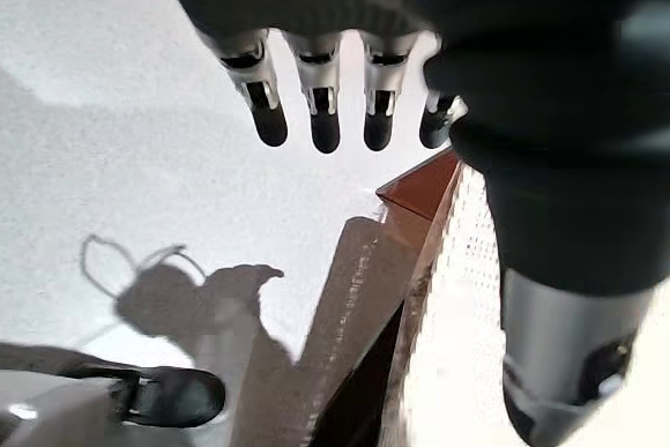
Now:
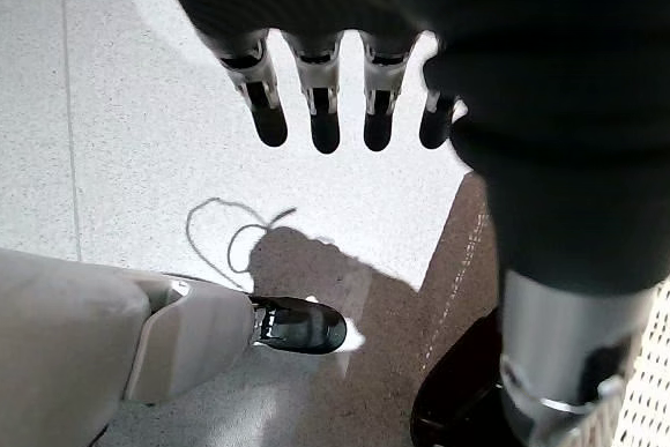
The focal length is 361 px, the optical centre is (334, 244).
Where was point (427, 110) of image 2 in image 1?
on the gripper
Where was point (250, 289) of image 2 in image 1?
[116, 357]
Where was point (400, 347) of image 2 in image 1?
[288, 399]
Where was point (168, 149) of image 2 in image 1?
[11, 205]
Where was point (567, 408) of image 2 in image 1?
on the gripper
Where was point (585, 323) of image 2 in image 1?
on the gripper
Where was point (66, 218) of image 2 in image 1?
out of view
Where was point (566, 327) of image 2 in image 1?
on the gripper
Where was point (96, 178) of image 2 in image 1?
out of view
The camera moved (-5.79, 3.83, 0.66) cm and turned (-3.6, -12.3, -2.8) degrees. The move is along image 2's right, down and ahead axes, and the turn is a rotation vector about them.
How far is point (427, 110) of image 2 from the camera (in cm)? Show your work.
Match in image 1: it moves with the camera, so can't triangulate
Depth ≈ 15.3 cm
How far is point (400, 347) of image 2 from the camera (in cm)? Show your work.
Match in image 1: (288, 399)
Lens distortion: small
Without the rotation = (288, 399) rotated by (3.6, 12.3, 2.8) degrees = (359, 371)
Parallax in x = 359 - 400 = -41 px
Pixels from centre = 359 - 334 = 25 px
Depth = (focal length * move right - pixels from centre * move ahead) / parallax = (361 * (-5.79) - 25 * 0.66) / (-41) = (-2090.19 - 16.5) / (-41) = -2106.69 / (-41) = 51.4 cm
